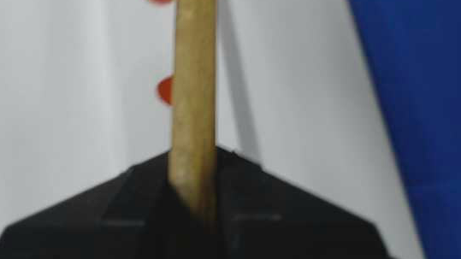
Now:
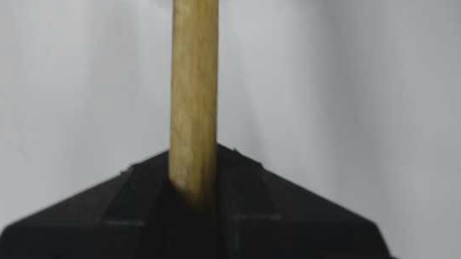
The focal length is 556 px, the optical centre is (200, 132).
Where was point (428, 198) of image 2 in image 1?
out of view
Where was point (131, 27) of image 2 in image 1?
hidden
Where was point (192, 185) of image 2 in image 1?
moved
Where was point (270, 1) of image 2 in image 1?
hidden
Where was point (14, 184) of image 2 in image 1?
out of view
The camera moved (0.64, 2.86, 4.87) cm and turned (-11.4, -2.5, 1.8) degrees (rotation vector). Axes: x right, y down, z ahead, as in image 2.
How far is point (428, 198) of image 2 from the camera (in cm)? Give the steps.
Same point in image 1: out of view, so can't triangulate
Depth by eye ≈ 22.8 cm
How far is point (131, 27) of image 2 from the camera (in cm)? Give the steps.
Same point in image 1: hidden, so can't triangulate
Depth by eye ≈ 24.5 cm
